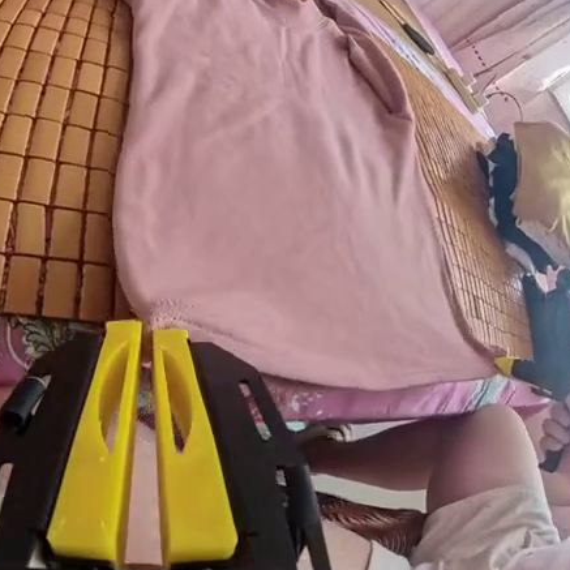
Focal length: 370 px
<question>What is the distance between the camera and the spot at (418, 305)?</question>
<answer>0.529 metres</answer>
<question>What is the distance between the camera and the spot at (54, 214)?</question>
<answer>0.239 metres</answer>
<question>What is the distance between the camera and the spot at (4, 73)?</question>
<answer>0.243 metres</answer>
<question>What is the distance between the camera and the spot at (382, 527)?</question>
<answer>0.471 metres</answer>
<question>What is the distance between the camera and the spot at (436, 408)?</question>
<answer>0.577 metres</answer>
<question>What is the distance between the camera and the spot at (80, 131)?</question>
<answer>0.276 metres</answer>
